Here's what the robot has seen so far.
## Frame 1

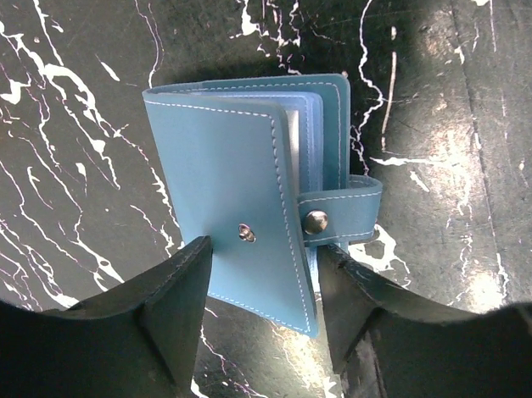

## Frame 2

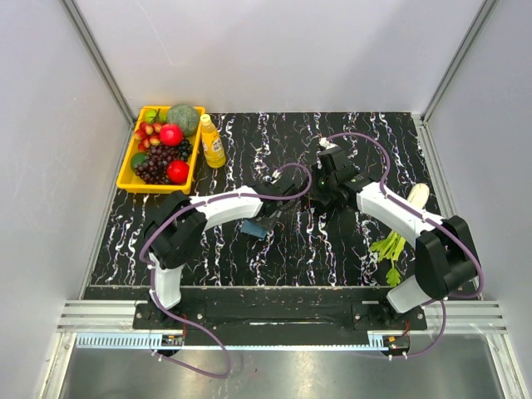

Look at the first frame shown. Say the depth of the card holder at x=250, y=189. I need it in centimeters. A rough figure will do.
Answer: 11
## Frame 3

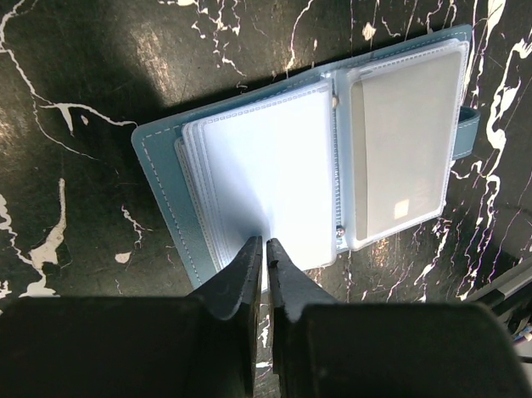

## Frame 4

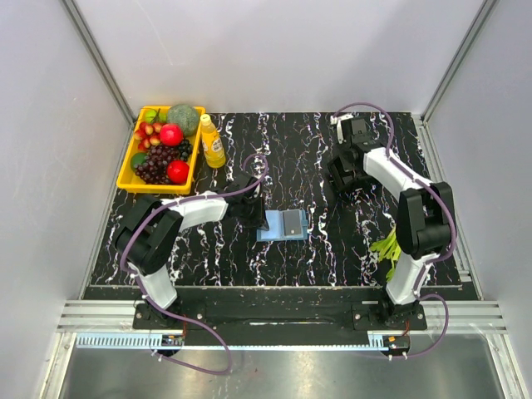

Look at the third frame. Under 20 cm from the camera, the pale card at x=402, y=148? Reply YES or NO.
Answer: YES
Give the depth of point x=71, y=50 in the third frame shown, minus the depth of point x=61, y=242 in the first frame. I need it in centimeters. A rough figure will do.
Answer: -12
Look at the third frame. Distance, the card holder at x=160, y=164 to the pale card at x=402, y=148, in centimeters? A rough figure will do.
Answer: 11
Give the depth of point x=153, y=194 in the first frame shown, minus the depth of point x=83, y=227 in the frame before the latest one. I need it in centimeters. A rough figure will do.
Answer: 5
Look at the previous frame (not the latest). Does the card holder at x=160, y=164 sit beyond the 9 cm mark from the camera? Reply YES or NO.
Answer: YES
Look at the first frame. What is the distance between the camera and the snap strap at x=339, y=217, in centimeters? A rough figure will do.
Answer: 12
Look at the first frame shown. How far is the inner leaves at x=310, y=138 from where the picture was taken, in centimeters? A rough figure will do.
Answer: 12
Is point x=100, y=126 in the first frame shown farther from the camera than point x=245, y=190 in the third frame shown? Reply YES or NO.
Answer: YES
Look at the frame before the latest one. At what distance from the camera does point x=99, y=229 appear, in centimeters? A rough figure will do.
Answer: 12
